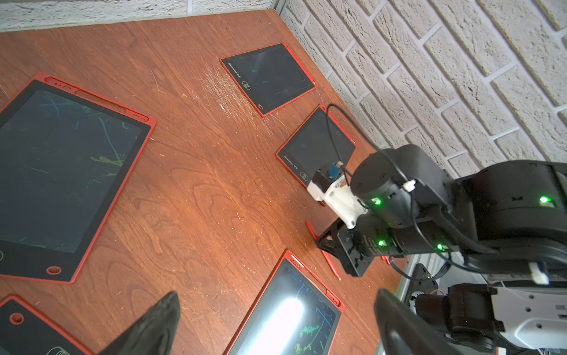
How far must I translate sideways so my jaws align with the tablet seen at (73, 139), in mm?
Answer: Left 265 mm
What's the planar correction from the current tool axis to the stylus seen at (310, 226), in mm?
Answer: Right 57 mm / down 149 mm
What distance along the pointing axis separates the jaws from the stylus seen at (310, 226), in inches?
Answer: 9 in
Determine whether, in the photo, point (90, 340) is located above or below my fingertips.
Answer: Below
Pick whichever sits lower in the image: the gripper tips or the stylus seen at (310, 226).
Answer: The gripper tips
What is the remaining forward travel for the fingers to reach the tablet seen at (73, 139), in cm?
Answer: 19 cm
